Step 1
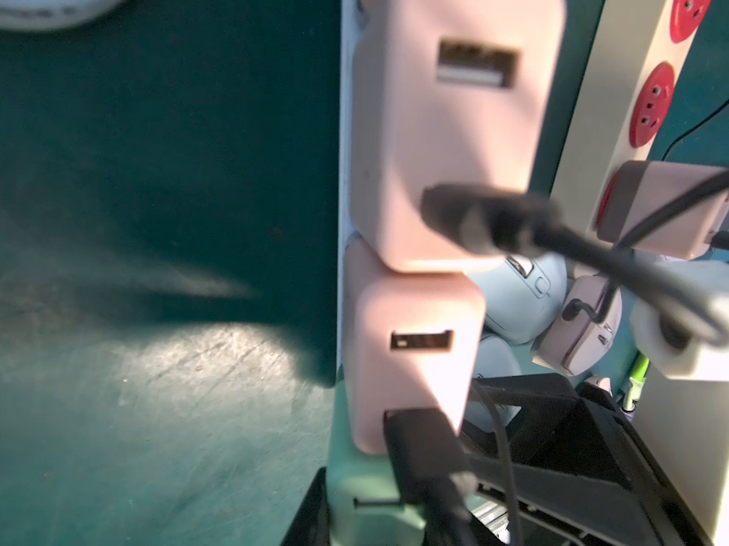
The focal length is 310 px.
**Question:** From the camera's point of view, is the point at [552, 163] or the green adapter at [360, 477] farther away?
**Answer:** point at [552, 163]

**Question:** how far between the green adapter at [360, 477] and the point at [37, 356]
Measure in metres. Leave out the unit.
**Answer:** 0.098

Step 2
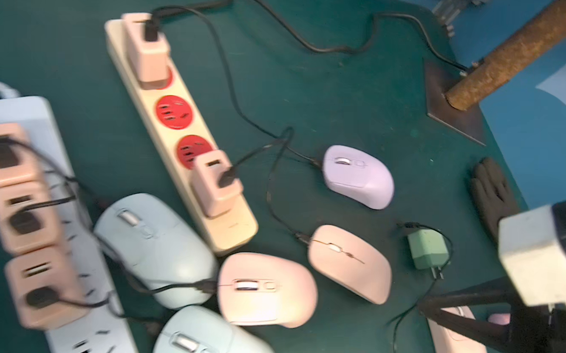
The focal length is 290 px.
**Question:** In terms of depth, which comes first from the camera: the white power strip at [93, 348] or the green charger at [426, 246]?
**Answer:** white power strip

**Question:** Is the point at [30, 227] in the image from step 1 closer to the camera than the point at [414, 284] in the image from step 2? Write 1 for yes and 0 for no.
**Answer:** 1

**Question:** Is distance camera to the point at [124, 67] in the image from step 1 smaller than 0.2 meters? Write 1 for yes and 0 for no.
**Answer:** 1

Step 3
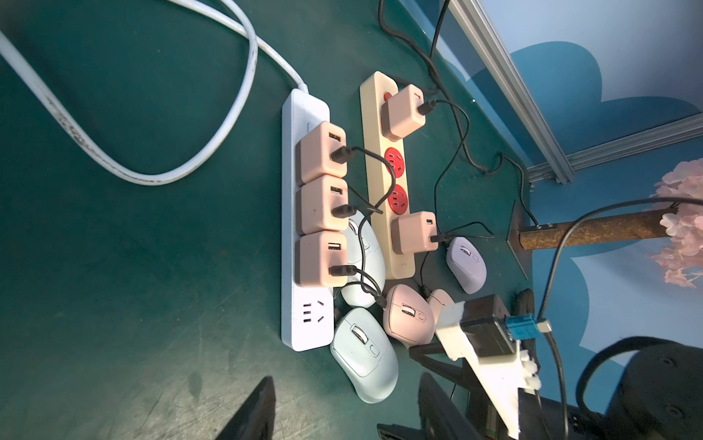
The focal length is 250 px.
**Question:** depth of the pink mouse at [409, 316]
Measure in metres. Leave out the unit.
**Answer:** 0.282

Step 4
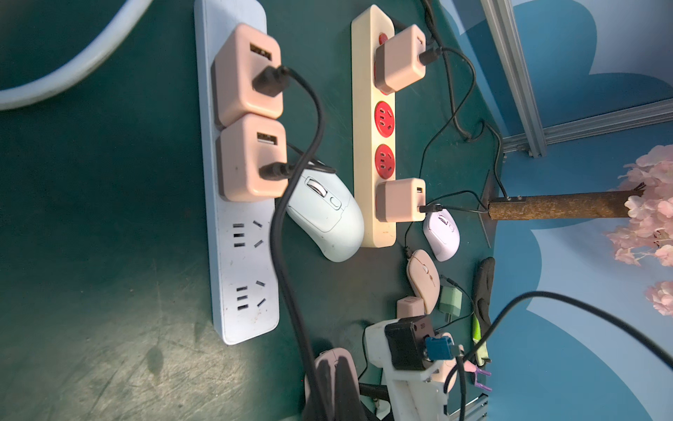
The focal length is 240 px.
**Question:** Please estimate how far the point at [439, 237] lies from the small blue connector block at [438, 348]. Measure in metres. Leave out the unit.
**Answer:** 0.213

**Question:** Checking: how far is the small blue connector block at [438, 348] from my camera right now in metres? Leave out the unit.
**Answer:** 0.203

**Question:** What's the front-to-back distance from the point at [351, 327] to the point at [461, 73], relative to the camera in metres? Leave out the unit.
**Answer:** 0.196

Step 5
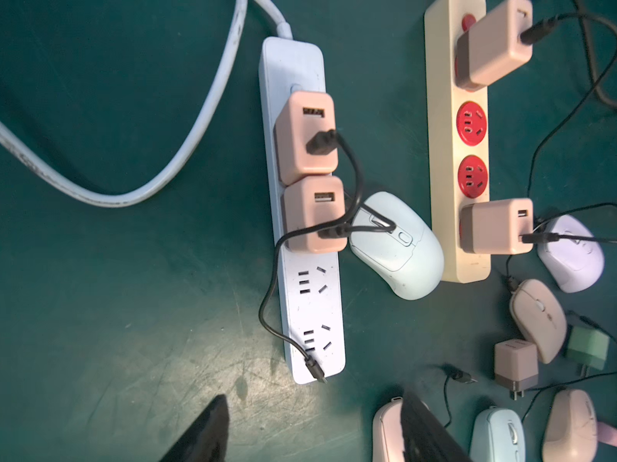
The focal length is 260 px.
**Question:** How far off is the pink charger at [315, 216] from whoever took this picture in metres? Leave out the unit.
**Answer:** 0.142

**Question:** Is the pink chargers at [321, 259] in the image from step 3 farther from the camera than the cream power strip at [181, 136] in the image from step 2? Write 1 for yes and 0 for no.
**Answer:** 0

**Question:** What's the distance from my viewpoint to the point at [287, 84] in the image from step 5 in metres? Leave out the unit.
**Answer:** 0.185

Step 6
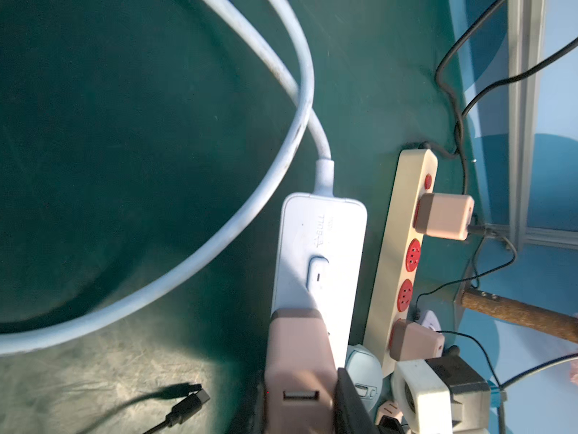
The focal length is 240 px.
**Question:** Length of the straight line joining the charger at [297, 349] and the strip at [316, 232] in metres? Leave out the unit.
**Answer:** 0.043

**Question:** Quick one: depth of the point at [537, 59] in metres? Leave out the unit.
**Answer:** 0.291

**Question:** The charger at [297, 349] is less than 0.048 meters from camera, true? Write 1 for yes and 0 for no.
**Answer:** 0

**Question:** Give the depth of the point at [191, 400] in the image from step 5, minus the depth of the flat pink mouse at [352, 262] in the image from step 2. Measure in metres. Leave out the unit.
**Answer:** -0.117

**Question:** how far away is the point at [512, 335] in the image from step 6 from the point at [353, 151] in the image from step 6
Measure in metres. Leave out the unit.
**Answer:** 0.788

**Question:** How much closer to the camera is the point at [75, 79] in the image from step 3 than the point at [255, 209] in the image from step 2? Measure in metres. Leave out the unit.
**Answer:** 0.146

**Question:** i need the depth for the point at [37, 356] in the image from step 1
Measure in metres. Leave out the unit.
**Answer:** 0.089

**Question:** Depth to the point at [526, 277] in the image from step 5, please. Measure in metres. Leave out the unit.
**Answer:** 0.306

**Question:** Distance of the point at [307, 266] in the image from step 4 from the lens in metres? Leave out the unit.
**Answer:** 0.236

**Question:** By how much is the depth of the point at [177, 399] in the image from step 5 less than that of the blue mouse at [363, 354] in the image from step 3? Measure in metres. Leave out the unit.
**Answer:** 0.064

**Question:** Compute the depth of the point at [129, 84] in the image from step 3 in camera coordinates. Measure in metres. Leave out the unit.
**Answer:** 0.179

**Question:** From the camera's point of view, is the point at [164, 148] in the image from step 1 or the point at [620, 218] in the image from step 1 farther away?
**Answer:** point at [620, 218] in the image from step 1

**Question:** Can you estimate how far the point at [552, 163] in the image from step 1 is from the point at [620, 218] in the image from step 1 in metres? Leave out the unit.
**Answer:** 0.047

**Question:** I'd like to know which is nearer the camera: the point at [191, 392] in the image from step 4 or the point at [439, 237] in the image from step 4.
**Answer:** point at [191, 392] in the image from step 4

